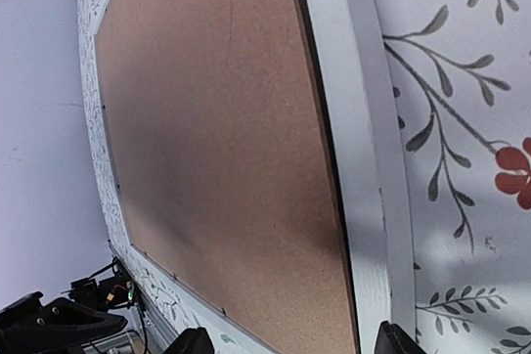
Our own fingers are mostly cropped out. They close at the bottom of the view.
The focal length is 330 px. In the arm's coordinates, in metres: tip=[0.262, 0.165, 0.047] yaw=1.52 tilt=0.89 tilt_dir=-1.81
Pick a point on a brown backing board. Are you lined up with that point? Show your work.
Brown backing board: pixel (211, 97)
Spot straight below the gripper: (352, 304)
Error right in the image ≈ -0.092 m
Error up in the image ≈ 0.068 m
Image right, in the arm's axes = (cos(yaw), sin(yaw)) = (cos(1.52), sin(1.52)) = (0.051, 0.999)
Image up, in the arm's axes = (-sin(yaw), cos(yaw)) = (-0.999, 0.051)
Move = error right × image right + error up × image up = -0.092 × (0.051, 0.999) + 0.068 × (-0.999, 0.051) = (-0.073, -0.088) m
New position = tip + move = (0.262, 0.165) + (-0.073, -0.088) = (0.189, 0.077) m
Length of the move = √((-0.073)² + (-0.088)²) = 0.114 m
Lined up (within 0.02 m)? 0.114 ≥ 0.02, so no
